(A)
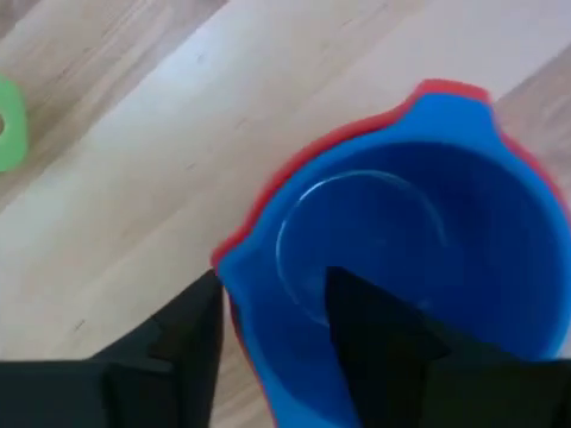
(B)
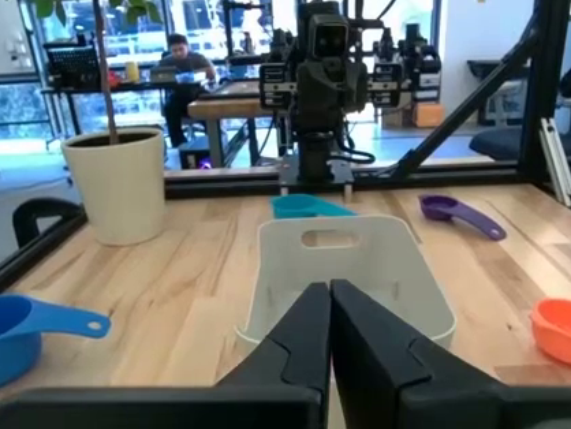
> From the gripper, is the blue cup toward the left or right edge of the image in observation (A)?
Right
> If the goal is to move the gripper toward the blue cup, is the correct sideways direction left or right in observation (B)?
Left
